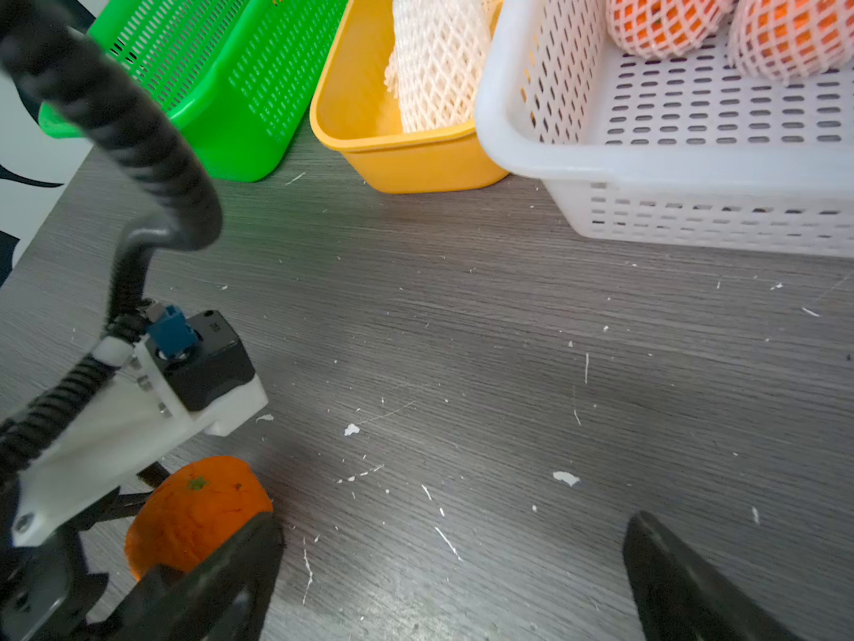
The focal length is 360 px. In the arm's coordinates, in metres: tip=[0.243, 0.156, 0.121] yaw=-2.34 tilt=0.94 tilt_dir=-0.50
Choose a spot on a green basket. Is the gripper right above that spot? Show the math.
Green basket: pixel (225, 61)
Where the gripper would land: (529, 514)
Error right in the image ~ -0.181 m
Error up in the image ~ 0.277 m
Image right, in the arm's axes = (cos(yaw), sin(yaw)) = (cos(-2.34), sin(-2.34)) = (-0.696, -0.718)
Image up, in the arm's axes = (-sin(yaw), cos(yaw)) = (0.718, -0.696)
Move = error right * image right + error up * image up = -0.181 * (-0.696, -0.718) + 0.277 * (0.718, -0.696) = (0.325, -0.063) m
Goal = tip + move = (0.243, 0.156) + (0.325, -0.063) = (0.568, 0.093) m
Length of the move = sqrt(0.325**2 + (-0.063)**2) = 0.331 m
Lined up (within 0.02 m)? 0.331 >= 0.02, so no
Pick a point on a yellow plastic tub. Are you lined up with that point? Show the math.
Yellow plastic tub: pixel (428, 161)
Where the gripper would land: (529, 514)
Error right in the image ~ -0.044 m
Error up in the image ~ 0.196 m
Image right, in the arm's axes = (cos(yaw), sin(yaw)) = (cos(-2.34), sin(-2.34)) = (-0.696, -0.718)
Image up, in the arm's axes = (-sin(yaw), cos(yaw)) = (0.718, -0.696)
Move = error right * image right + error up * image up = -0.044 * (-0.696, -0.718) + 0.196 * (0.718, -0.696) = (0.171, -0.105) m
Goal = tip + move = (0.243, 0.156) + (0.171, -0.105) = (0.414, 0.051) m
Length of the move = sqrt(0.171**2 + (-0.105)**2) = 0.201 m
Lined up (within 0.02 m)? 0.201 >= 0.02, so no
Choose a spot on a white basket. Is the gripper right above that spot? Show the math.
White basket: pixel (841, 163)
Where the gripper would land: (529, 514)
Error right in the image ~ 0.110 m
Error up in the image ~ 0.085 m
Image right, in the arm's axes = (cos(yaw), sin(yaw)) = (cos(-2.34), sin(-2.34)) = (-0.696, -0.718)
Image up, in the arm's axes = (-sin(yaw), cos(yaw)) = (0.718, -0.696)
Move = error right * image right + error up * image up = 0.110 * (-0.696, -0.718) + 0.085 * (0.718, -0.696) = (-0.016, -0.138) m
Goal = tip + move = (0.243, 0.156) + (-0.016, -0.138) = (0.227, 0.018) m
Length of the move = sqrt((-0.016)**2 + (-0.138)**2) = 0.139 m
Lined up (within 0.02 m)? 0.139 >= 0.02, so no
